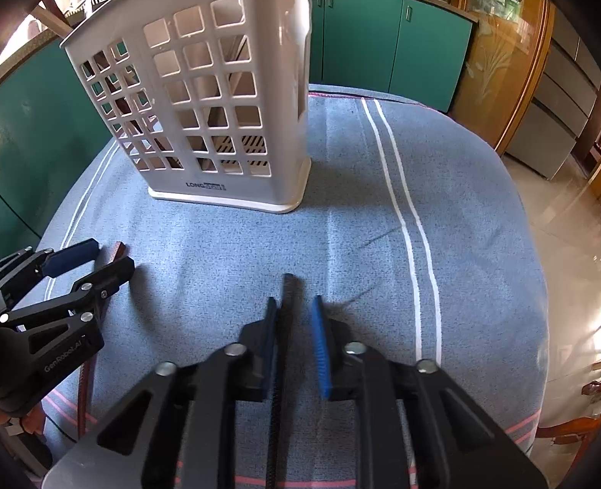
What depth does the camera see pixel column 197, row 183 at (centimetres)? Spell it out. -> Fifteen centimetres
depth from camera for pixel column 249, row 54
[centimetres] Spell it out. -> Seven centimetres
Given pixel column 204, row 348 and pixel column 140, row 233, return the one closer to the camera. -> Pixel column 204, row 348
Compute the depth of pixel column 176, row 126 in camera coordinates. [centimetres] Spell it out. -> Eleven centimetres
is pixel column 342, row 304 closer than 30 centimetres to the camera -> Yes
